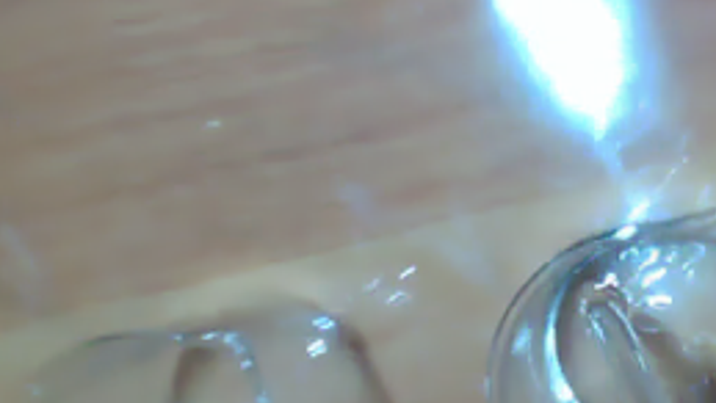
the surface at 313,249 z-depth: 43 cm
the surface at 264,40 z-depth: 43 cm
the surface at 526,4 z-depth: 40 cm
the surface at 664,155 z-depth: 39 cm
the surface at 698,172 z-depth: 39 cm
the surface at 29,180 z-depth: 45 cm
